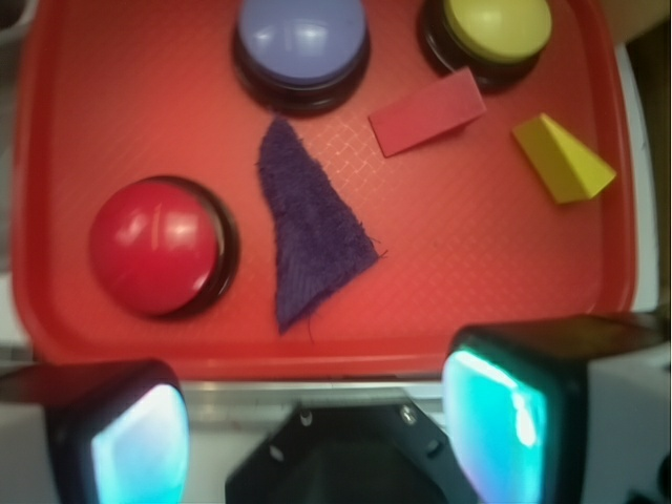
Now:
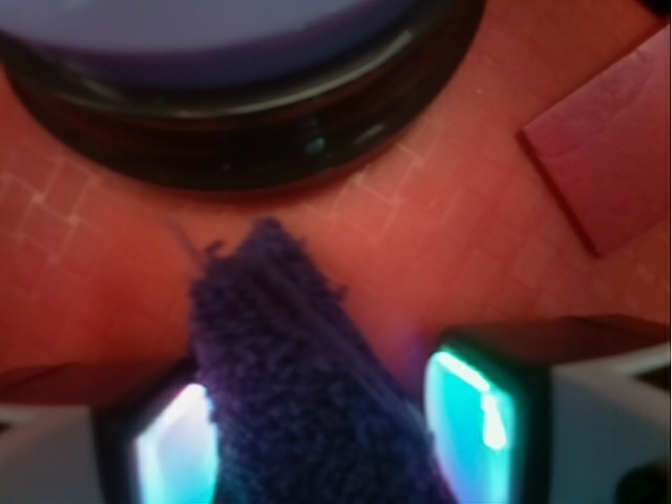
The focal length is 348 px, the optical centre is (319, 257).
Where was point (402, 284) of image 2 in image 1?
[324, 149]
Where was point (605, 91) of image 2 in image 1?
[393, 108]
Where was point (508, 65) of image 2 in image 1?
[370, 98]
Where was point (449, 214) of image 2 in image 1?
[342, 134]
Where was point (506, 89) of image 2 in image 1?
[367, 104]
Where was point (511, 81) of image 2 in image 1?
[370, 102]
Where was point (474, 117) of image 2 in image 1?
[355, 110]
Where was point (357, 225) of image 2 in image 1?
[315, 130]
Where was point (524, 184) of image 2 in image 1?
[366, 131]
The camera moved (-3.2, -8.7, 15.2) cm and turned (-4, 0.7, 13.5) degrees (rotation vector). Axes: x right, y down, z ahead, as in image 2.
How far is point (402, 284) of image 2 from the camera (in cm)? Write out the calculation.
Match in image 1: (324, 149)
Lens distortion: small
Corrected for the turn = (324, 149) rotated by (4, -0.7, -13.5) degrees = (291, 124)
Parallax in y = 124 − 284 = -160 px
Pixels from centre = 124 − 257 = -133 px
Depth = (focal length × move down − pixels from centre × move ahead) / parallax = (348 × (-8.7) − (-133) × 15.2) / (-160) = (-3027.6 − (-2021.6)) / (-160) = -1006 / (-160) = 6.3 cm
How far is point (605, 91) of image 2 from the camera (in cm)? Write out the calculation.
Match in image 1: (393, 108)
Lens distortion: too large to triangulate
Estimated depth ≈ 5.7 cm
